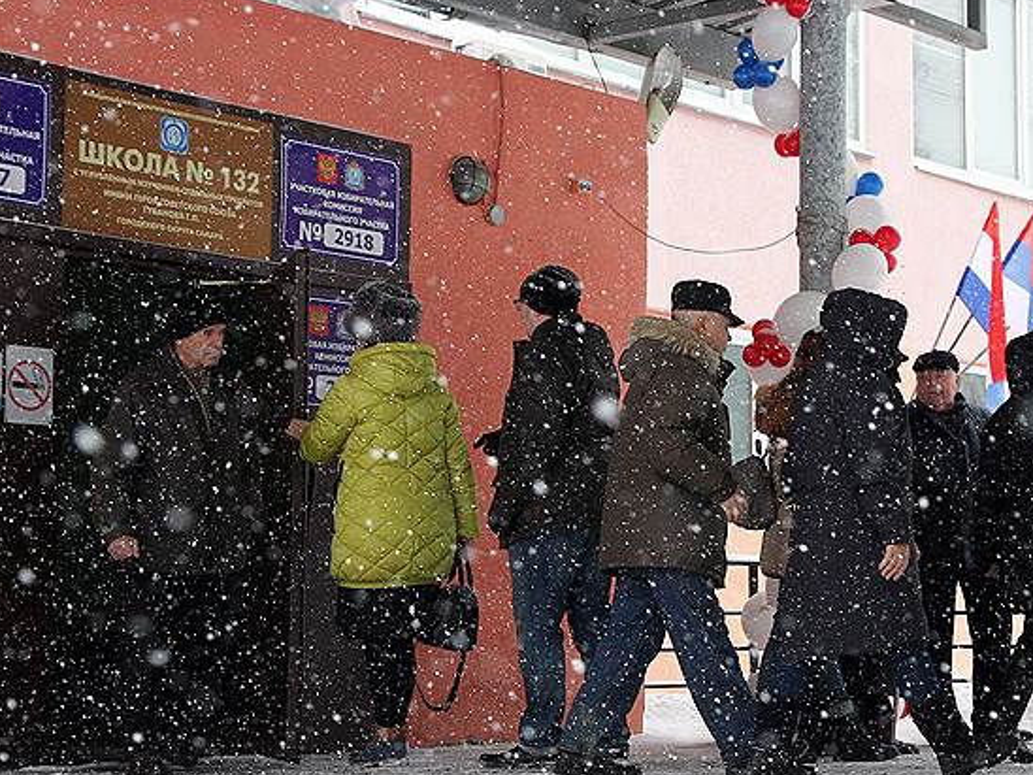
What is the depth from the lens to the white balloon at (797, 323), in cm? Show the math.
Edge pixels: (824, 292), (780, 339)
Actual span across the view ≈ 24.9 cm
Apparent span = sqrt((824 - 780)^2 + (339 - 292)^2) = 64 px
Focal length ≈ 2040 px
Distance from the camera = focal length * actual span / apparent span = 2040 * 24.9 / 64 = 793.7 cm
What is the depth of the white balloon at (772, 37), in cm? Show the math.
Edge pixels: (774, 6), (774, 61)
Actual span across the view ≈ 22.9 cm
Apparent span = 61 - 6 = 55 px
Distance from the camera = focal length * actual span / apparent span = 2040 * 22.9 / 55 = 849.4 cm
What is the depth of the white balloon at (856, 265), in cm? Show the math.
Edge pixels: (831, 268), (889, 268)
Actual span across the view ≈ 22.2 cm
Apparent span = 889 - 831 = 58 px
Distance from the camera = focal length * actual span / apparent span = 2040 * 22.2 / 58 = 780.8 cm
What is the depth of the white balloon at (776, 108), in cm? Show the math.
Edge pixels: (779, 77), (778, 134)
Actual span across the view ≈ 24.7 cm
Apparent span = sqrt((779 - 778)^2 + (134 - 77)^2) = 57 px
Distance from the camera = focal length * actual span / apparent span = 2040 * 24.7 / 57 = 884.0 cm
